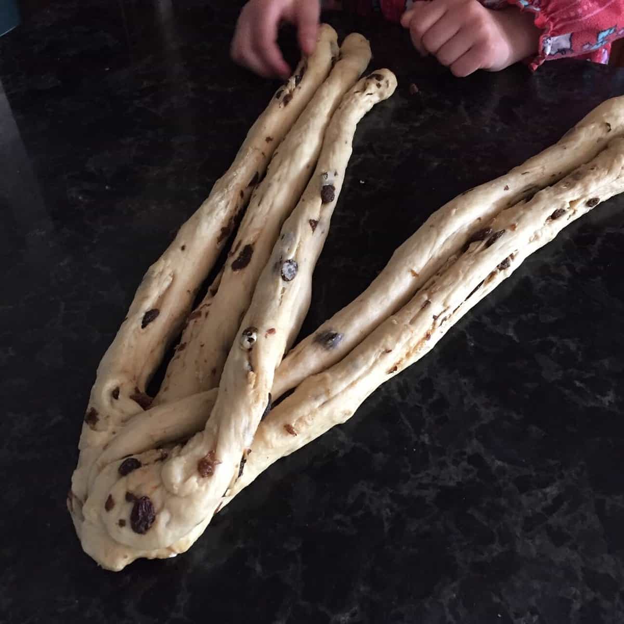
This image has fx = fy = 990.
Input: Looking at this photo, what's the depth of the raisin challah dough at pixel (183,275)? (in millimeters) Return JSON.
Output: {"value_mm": 523}
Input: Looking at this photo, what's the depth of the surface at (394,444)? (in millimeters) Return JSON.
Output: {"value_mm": 487}
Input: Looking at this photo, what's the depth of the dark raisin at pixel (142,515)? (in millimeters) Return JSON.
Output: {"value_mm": 434}
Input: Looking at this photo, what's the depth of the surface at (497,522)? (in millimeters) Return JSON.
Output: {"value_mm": 464}
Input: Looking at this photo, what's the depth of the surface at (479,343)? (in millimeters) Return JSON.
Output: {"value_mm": 522}
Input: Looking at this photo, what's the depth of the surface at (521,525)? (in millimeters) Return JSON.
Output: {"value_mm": 464}
